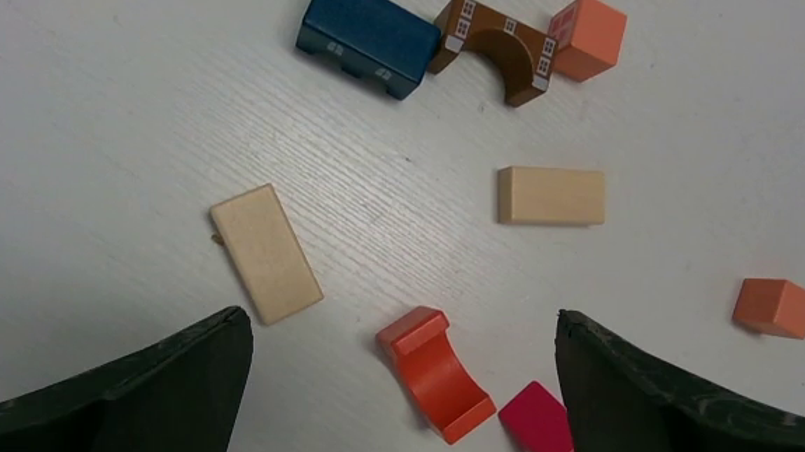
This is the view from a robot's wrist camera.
<question>A guess about which side of the red block seen at x=535, y=416 the orange cube seen at x=774, y=307 is on turned out correct. Which side was guessed, right or left?</question>
<answer>Right</answer>
<question>From the camera's view, which way should the red block seen at x=535, y=416 not be slid if it is meant to get closer to the orange cube seen at x=774, y=307 sideways: left or right?</question>
<answer>Left</answer>
<question>A graduated filter darkens the photo progressively toward its bottom edge. Which of the red block seen at x=535, y=416 or the brown arch block seen at x=473, y=27 gets darkened more?</question>
<answer>The red block</answer>
